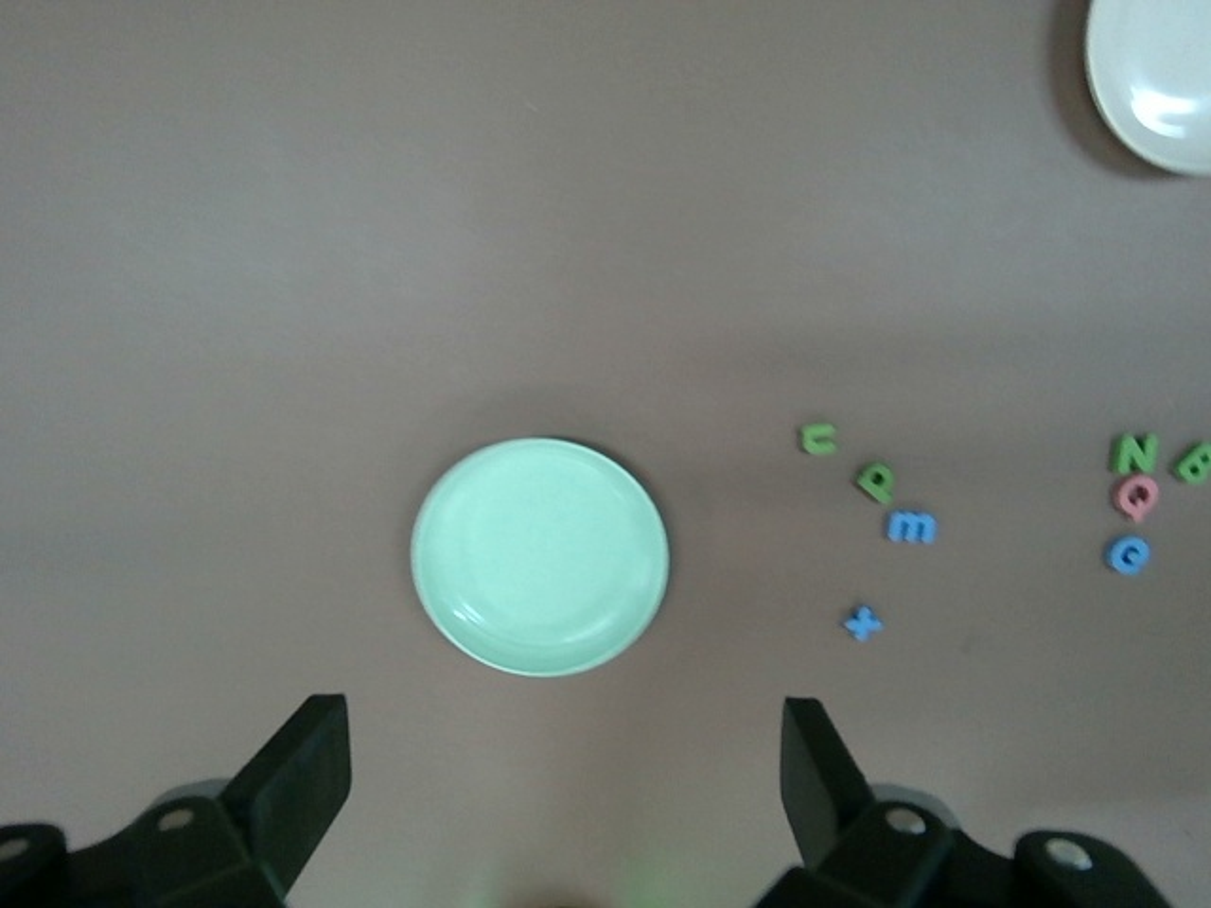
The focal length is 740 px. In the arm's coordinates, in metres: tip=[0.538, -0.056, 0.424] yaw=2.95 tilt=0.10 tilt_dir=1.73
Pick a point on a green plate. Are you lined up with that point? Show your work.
Green plate: pixel (540, 543)
Spot straight below the gripper: (578, 446)
Gap right in the picture ≈ -0.035 m
Gap up in the picture ≈ -0.084 m
Picture right, in the arm's axes = (cos(yaw), sin(yaw)) = (cos(2.95), sin(2.95)) = (-0.982, 0.190)
Picture up, in the arm's axes = (-sin(yaw), cos(yaw)) = (-0.190, -0.982)
Move = gap right * picture right + gap up * picture up = -0.035 * (-0.982, 0.190) + (-0.084) * (-0.190, -0.982) = (0.050, 0.076) m
Target = tip + move = (0.538, -0.056) + (0.050, 0.076) = (0.588, 0.020) m
Length of the move = sqrt(0.050^2 + 0.076^2) = 0.091 m
Lined up (within 0.02 m)? 0.091 >= 0.02, so no
